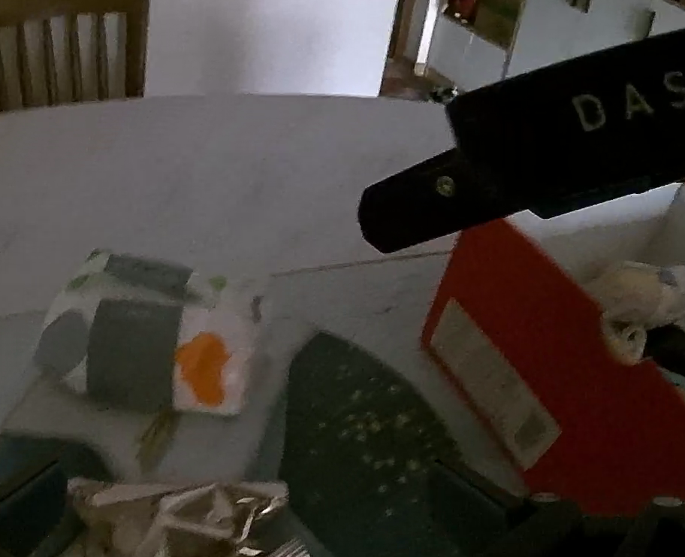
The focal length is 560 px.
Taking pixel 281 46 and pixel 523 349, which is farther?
pixel 281 46

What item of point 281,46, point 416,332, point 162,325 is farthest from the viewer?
point 281,46

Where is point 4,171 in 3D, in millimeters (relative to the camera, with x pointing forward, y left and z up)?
(376, 260, 90)

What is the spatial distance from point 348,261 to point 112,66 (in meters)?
0.90

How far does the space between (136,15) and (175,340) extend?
97.0 centimetres

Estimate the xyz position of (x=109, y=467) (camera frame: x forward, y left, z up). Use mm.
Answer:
(222, 102, -84)

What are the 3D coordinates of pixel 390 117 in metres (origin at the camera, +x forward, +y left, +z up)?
(0.608, -0.057, 0.179)

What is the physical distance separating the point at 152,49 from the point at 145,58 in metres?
0.04

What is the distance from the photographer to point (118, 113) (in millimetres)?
484

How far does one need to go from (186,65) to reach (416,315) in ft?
3.26

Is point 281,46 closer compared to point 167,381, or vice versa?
point 167,381

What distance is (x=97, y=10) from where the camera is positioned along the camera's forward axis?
92.7 centimetres

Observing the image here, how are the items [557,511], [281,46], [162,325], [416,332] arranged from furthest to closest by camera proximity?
[281,46] > [416,332] > [162,325] > [557,511]

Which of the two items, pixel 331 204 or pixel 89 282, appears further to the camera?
pixel 331 204

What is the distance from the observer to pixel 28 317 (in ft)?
0.91

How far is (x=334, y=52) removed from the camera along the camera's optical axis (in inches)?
49.96

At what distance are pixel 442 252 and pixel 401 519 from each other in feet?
0.74

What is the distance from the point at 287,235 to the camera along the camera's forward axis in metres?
0.39

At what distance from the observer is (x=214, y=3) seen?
3.504ft

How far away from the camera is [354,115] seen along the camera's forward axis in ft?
1.93

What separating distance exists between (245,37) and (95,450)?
1113mm

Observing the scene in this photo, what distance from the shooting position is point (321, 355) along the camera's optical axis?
1.012 ft

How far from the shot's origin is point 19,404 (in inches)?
9.20
